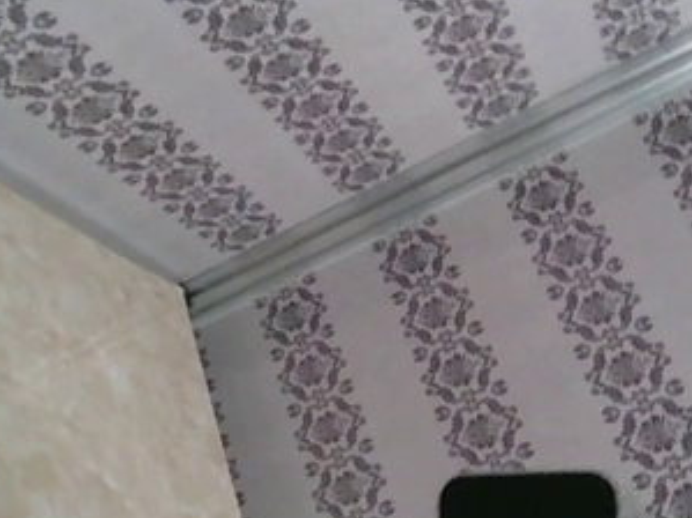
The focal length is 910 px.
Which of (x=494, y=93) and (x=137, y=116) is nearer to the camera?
(x=137, y=116)

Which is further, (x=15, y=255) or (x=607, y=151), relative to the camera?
(x=607, y=151)

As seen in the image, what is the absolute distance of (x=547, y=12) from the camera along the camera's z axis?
2.433 ft

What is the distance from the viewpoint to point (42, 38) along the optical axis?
60.7 cm

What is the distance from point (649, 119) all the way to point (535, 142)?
10.4cm

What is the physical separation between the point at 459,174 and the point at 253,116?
0.222 m

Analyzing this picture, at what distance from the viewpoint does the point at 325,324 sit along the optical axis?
2.896 feet

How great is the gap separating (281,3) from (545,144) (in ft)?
1.036

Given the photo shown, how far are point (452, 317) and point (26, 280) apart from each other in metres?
0.383

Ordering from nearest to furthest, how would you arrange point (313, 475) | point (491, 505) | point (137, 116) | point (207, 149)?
point (491, 505) < point (137, 116) < point (207, 149) < point (313, 475)

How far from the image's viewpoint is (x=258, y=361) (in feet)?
2.924

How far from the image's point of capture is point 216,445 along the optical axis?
2.541 feet

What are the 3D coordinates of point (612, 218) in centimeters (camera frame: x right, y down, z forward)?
(23.8, -3.6, 81.2)

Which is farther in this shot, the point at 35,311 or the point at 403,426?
the point at 403,426

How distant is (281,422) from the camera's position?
2.814ft

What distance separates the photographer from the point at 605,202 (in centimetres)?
81.9

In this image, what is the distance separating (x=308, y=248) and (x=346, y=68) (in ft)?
0.738

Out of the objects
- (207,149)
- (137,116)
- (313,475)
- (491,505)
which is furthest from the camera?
(313,475)

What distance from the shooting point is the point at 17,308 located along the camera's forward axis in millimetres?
597

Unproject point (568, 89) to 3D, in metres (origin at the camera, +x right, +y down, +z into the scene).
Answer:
(0.204, -0.155, 0.838)

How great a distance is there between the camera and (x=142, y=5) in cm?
61.2

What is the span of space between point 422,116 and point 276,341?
0.855ft

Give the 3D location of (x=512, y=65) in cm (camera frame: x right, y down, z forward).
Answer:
(14.3, -16.5, 78.8)
